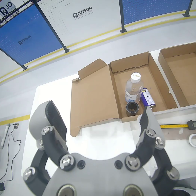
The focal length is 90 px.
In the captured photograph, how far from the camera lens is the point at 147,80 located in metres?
0.453

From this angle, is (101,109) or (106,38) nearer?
(101,109)

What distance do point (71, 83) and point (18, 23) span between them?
2.414m

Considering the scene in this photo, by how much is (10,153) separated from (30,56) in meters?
2.424

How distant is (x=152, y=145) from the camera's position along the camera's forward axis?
0.070 metres

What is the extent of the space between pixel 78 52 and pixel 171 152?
2433 millimetres

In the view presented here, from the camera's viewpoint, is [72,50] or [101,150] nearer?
[101,150]

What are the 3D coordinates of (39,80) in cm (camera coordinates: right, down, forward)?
(-143.5, -43.2, 218.8)

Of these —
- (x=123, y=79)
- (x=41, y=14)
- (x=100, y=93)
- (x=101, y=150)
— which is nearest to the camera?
(x=101, y=150)

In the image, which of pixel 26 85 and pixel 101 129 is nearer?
pixel 101 129

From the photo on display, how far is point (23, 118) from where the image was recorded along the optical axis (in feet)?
5.716

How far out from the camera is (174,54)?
1.485 feet

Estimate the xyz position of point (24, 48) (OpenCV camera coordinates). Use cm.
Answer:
(-190.5, -128.8, 226.3)

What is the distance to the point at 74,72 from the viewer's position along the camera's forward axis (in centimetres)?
193.2

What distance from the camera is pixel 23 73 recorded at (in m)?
2.651

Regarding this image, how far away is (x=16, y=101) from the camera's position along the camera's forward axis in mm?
2089

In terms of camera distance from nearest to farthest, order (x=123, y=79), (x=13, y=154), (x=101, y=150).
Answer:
1. (x=101, y=150)
2. (x=123, y=79)
3. (x=13, y=154)

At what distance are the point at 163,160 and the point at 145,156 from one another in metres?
0.020

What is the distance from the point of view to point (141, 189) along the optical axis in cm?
4.4

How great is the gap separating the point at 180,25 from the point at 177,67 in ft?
7.365

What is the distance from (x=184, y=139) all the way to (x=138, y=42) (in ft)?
6.558

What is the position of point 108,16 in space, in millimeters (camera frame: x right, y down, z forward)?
(212, -1735, 1867)

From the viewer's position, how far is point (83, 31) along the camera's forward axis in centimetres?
208.7
